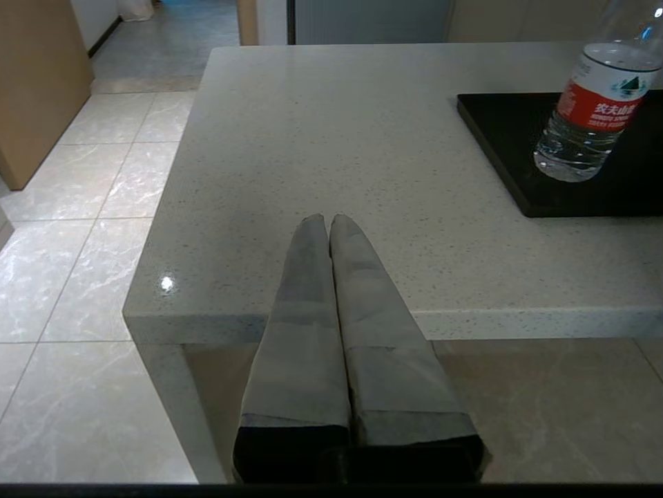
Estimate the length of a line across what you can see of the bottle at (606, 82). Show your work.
True size ≈ 6.8 cm
Edges: (576, 65), (640, 102)
Apparent size = √((640 − 576)² + (102 − 65)²) = 74 px
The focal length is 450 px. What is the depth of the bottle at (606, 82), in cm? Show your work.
Depth = focal length × true size ÷ apparent size = 450 × 6.8 ÷ 74 = 41.4 cm
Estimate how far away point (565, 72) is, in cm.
70.3
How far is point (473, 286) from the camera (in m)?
0.39
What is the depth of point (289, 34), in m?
1.93
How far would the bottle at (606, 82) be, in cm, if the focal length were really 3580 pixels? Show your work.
Depth = focal length × true size ÷ apparent size = 3580 × 6.8 ÷ 74 = 329.0 cm
